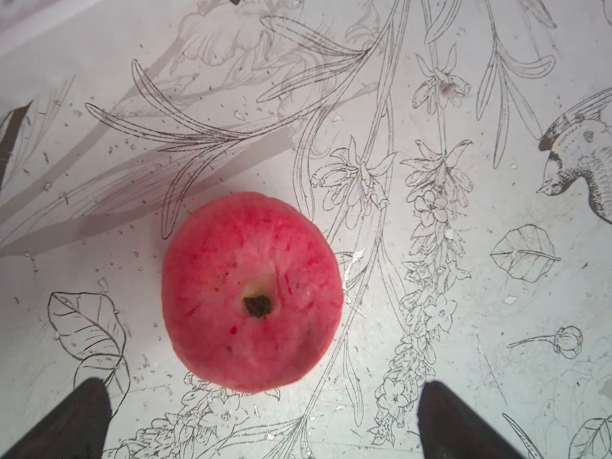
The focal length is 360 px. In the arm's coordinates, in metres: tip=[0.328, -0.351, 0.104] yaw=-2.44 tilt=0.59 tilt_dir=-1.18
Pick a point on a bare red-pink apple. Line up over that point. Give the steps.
Bare red-pink apple: at (253, 283)
Where the gripper would land: (252, 369)
Offset right in the picture ≈ 0.000 m
Offset up in the picture ≈ 0.026 m
Picture right, in the arm's axes = (cos(yaw), sin(yaw)) = (cos(-2.44), sin(-2.44)) = (-0.764, -0.645)
Picture up, in the arm's axes = (-sin(yaw), cos(yaw)) = (0.645, -0.764)
Move = offset right × picture right + offset up × picture up = 0.000 × (-0.764, -0.645) + 0.026 × (0.645, -0.764) = (0.017, -0.020) m
Target = tip + move = (0.328, -0.351) + (0.017, -0.020) = (0.345, -0.371) m
Length of the move = √(0.017² + (-0.020)²) = 0.026 m
Already lined up (within 0.02 m)? 0.026 ≥ 0.02, so no
